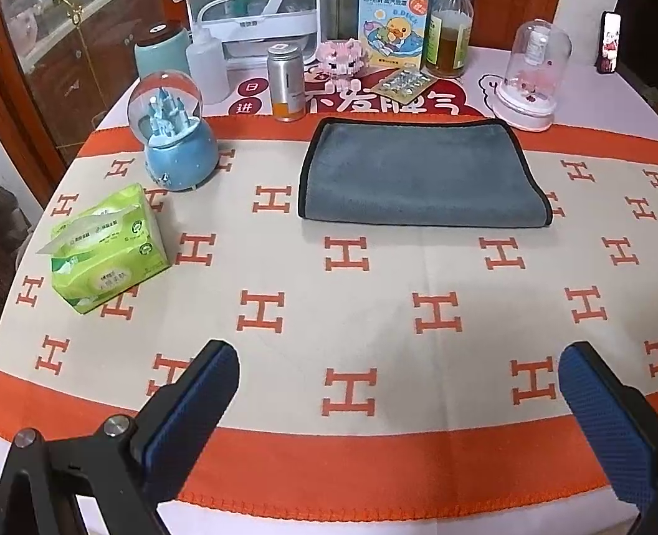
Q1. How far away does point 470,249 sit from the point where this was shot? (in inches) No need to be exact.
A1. Approximately 16 inches.

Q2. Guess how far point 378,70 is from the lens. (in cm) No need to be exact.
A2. Approximately 63 centimetres.

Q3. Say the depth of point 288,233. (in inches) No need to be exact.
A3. Approximately 17 inches.

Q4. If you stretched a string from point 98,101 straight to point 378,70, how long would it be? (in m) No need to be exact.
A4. Approximately 1.46 metres.

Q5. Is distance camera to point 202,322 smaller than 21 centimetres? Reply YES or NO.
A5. NO.

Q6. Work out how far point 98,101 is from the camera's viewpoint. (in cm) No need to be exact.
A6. Approximately 141 centimetres.

